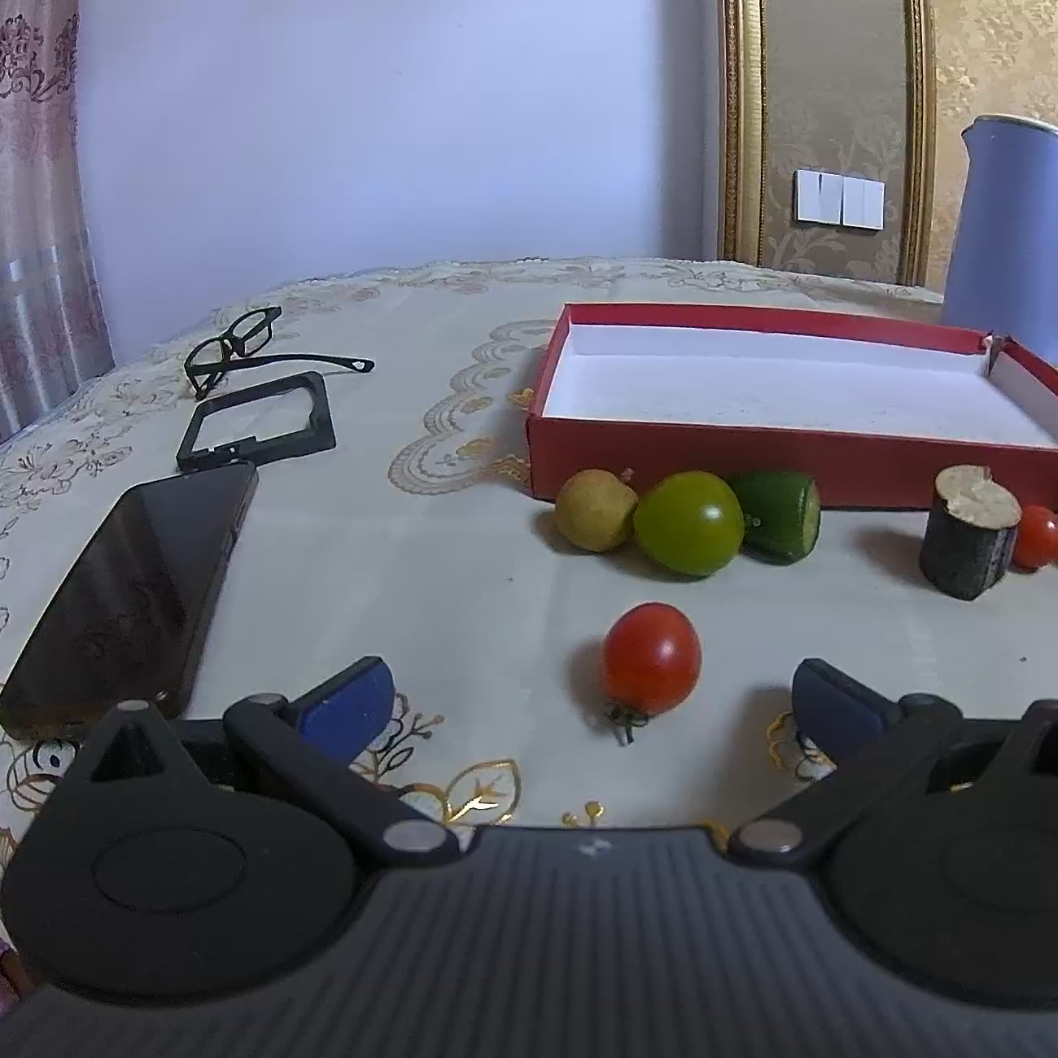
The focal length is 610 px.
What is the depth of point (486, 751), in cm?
14.0
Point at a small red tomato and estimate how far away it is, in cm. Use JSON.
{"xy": [1038, 545], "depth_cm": 18.5}
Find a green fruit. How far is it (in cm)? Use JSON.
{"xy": [690, 519], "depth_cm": 18.6}
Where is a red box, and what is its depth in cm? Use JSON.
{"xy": [866, 405], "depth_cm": 32.0}
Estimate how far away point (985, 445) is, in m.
0.206
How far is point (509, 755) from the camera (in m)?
0.140
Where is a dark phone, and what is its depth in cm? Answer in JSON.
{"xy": [124, 626], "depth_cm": 15.7}
